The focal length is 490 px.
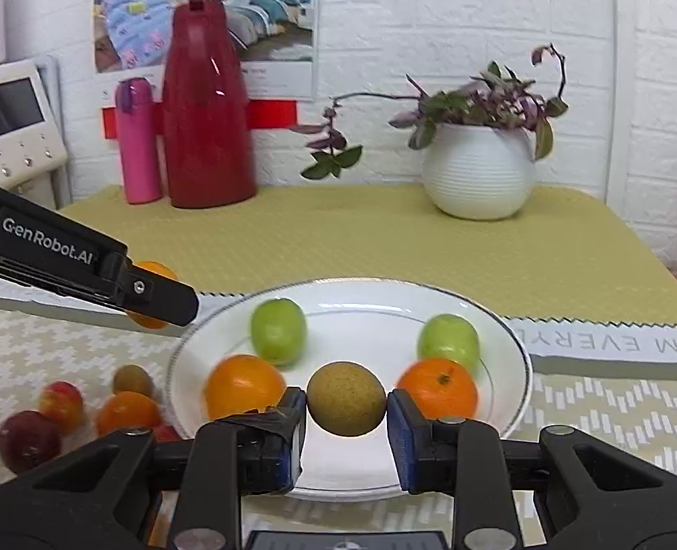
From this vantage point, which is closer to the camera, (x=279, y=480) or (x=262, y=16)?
(x=279, y=480)

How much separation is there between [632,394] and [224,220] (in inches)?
20.07

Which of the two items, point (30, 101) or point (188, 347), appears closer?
point (188, 347)

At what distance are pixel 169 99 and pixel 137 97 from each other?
68mm

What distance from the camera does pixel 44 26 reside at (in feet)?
2.418

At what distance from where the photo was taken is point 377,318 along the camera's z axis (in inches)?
13.55

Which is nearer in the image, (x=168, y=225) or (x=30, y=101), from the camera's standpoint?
(x=168, y=225)

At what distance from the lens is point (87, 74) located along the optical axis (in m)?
0.761

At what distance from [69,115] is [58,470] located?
93.2 cm

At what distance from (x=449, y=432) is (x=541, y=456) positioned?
0.020 metres

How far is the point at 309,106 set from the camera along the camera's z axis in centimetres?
72.1

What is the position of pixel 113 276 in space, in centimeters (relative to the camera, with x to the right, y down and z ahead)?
(-7.4, 0.0, 15.0)

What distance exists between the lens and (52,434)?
223mm

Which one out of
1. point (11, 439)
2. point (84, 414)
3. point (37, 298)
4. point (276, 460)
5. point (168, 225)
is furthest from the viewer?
point (168, 225)

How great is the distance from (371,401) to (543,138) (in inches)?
19.02

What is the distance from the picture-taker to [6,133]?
683mm

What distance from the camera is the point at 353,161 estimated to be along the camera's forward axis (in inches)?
23.43

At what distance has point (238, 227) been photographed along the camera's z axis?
0.590m

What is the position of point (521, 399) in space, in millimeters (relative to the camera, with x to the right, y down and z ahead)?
(89, 61, 226)

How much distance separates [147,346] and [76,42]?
0.702m

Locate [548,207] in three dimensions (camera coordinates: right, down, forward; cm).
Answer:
(27.7, -8.9, 60.8)

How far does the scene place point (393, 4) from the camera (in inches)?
24.94

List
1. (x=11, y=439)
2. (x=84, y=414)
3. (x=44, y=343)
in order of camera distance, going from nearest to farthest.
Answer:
(x=11, y=439) → (x=84, y=414) → (x=44, y=343)
